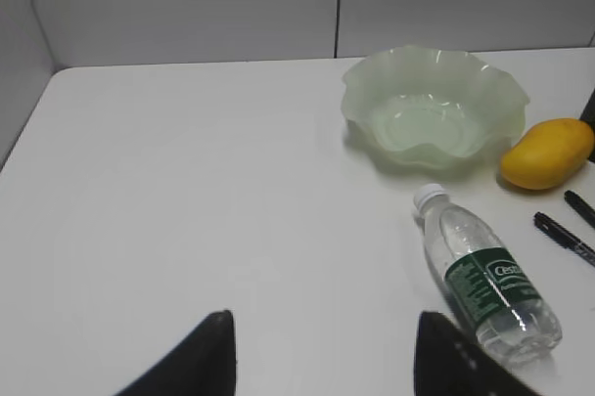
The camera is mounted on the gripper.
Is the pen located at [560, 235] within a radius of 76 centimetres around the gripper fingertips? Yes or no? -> Yes
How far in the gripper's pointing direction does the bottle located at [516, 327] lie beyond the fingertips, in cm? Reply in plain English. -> Close to 20.2 centimetres.
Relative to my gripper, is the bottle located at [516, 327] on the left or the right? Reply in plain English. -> Right, I think.
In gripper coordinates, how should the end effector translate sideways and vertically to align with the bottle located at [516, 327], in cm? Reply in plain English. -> Move 14.3 centimetres to the right and 12.5 centimetres down.
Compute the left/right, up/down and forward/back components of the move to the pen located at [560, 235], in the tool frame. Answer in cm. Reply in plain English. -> The hand-frame displacement from the fingertips to the pen located at [560, 235] is 23.2 centimetres to the right, 10.7 centimetres down and 33.1 centimetres forward.
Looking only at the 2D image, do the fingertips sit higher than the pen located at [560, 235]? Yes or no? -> No.
